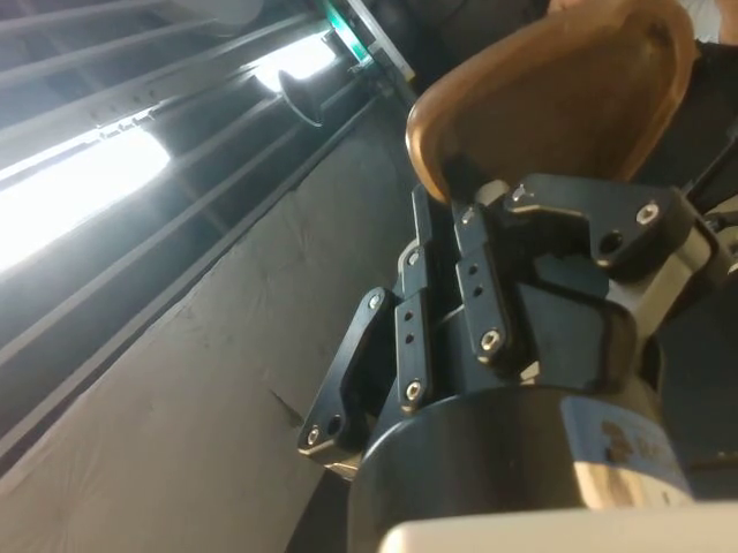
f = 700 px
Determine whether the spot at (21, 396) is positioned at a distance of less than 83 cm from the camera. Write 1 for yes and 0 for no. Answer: 0
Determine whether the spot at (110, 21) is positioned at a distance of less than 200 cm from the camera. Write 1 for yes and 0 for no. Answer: 0
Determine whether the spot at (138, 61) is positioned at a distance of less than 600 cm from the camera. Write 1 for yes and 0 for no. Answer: 1
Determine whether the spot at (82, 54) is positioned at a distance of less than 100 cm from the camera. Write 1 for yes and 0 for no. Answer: 0
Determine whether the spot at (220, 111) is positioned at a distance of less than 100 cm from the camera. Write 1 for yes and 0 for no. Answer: 0
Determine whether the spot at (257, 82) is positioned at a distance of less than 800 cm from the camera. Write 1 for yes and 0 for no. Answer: 1
